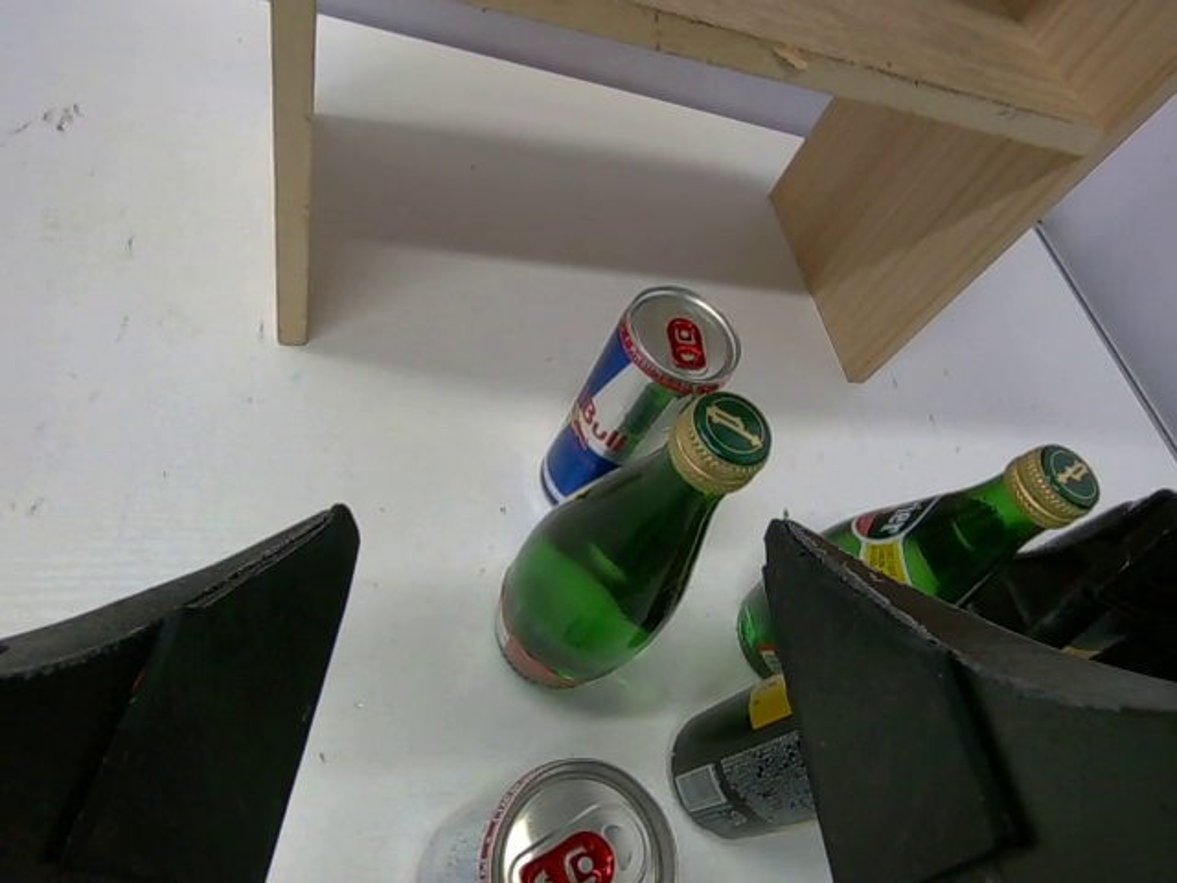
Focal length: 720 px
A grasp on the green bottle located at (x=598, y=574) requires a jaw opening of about 4.9 cm.
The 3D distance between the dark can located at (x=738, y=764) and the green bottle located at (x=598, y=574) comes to 10.2 cm.
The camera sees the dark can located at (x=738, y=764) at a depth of 28.3 cm.
